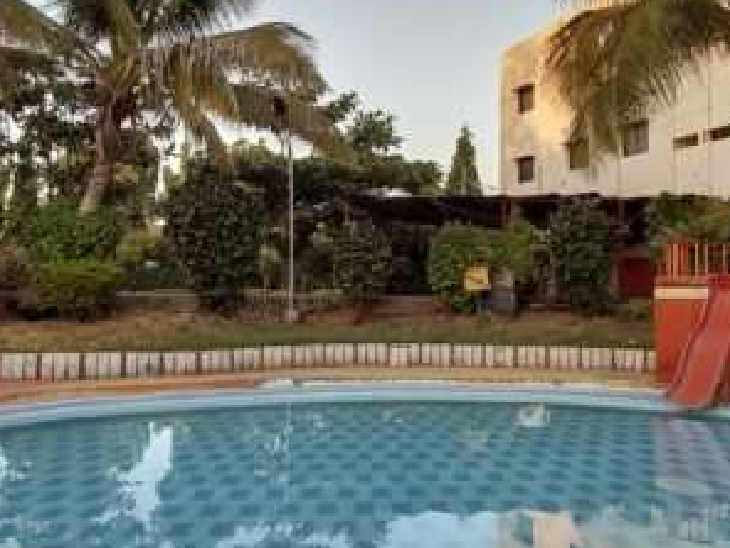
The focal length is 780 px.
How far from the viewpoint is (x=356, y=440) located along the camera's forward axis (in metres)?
8.21

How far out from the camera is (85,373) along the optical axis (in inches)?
440

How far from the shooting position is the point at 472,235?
1441 cm

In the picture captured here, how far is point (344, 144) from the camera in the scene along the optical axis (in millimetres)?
14212

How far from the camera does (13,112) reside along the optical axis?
1938cm

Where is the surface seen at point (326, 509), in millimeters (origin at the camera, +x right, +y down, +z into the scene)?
(-254, 1721, 5814)

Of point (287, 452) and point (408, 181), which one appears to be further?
point (408, 181)

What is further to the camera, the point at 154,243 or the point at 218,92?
the point at 154,243

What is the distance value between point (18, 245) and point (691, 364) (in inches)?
419

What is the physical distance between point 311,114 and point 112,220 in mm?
3755

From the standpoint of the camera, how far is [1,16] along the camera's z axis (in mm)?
11857

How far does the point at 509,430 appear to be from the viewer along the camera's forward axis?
847cm

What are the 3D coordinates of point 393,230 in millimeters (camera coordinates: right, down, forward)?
(729, -1014, 18266)

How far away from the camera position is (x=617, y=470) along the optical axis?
6.62m

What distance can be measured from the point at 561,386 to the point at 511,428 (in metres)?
1.67

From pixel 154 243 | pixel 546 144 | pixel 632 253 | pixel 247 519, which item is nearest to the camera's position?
pixel 247 519

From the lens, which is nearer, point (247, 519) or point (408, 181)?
point (247, 519)

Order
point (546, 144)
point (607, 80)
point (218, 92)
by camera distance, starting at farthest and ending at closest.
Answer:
point (546, 144) → point (218, 92) → point (607, 80)

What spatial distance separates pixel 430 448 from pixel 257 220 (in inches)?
278

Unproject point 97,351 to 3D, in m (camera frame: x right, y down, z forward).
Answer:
(-3.69, 1.08, 11.48)

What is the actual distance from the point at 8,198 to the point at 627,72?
1545cm

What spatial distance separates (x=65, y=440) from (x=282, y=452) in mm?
2330

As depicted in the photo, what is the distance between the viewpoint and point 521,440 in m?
7.94
